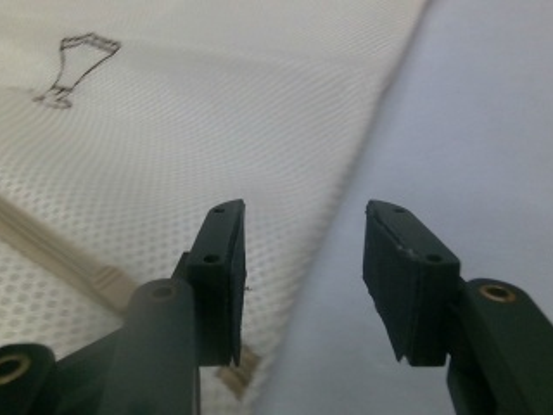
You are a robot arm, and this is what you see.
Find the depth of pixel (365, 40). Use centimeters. 23.8 centimeters
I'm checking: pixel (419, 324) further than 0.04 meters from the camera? Yes
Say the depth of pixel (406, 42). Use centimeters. 23.0 centimeters
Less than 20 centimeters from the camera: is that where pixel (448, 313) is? Yes
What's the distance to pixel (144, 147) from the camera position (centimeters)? 20.0 centimeters
